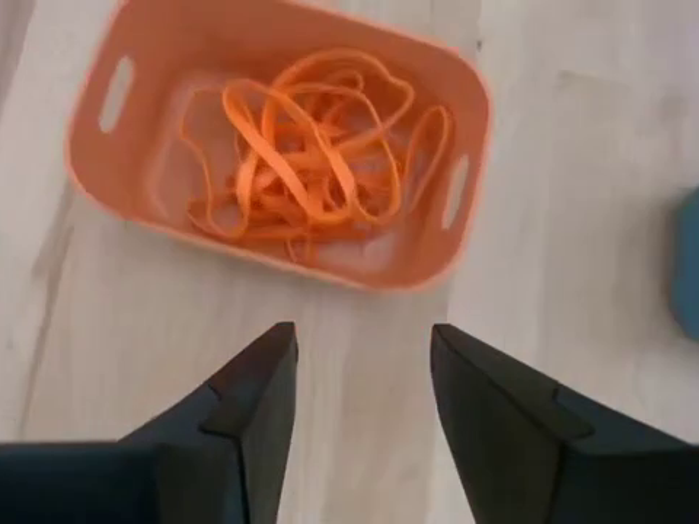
Query: Estimate how far from the lens the point at column 574, row 133 is.
Result: Looks like 26.2 cm.
Query: How long would a straight line from the orange basket located at column 275, row 139 to the point at column 15, row 64 be?
Result: It's about 14.3 cm.
Query: Who's closer to the camera, the point at column 494, row 284 or the point at column 456, row 179?
Result: That would be the point at column 456, row 179.
Query: Determine the distance from the point at column 335, row 395 to the point at column 115, row 315.
Result: Roughly 11.0 cm.
Query: Calculate the distance from the point at column 574, row 133 to the point at column 494, row 284.
Result: Looks like 9.7 cm.
Query: What's the z-distance of the point at column 15, row 64 from the camera?
Result: Roughly 22.7 cm from the viewpoint.
Query: If I drew a straight line from the point at column 456, row 179 to the point at column 558, row 363, how long would it be?
Result: About 10.9 cm, straight-line.
